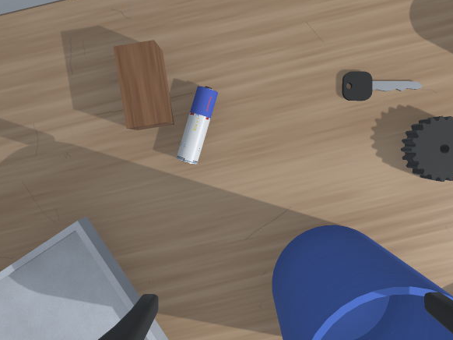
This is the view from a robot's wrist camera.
Sideways and up-down adjustment to point the claw at the gear? Tell me briefly. Answer: Jog 4.3 inches right and 2.3 inches up.
what sideways move puts the gripper in line with the block? Tell me briefly. Answer: 3.0 inches left, approximately.
how far do I still have to push forward to be even with the gear
Tell me briefly. Answer: 4.0 inches more.
Please report the left/right offset of the key from the gripper. Tell me briefly. Answer: Should be 2.6 inches right.
whats the distance gripper tips -> pixel (0, 277)
Tell me briefly. Answer: Looks like 8.1 inches.
For alignment with the battery, what lateral step should the arm take? Tell me briefly. Answer: 1.8 inches left, approximately.
How far is pixel (72, 61) from the end of the gripper fingers? Tell me briefly. Answer: I estimate 8.3 inches.
Distance from the jaw tips to the battery along the approach axis? Tell me briefly. Answer: 4.1 inches more.
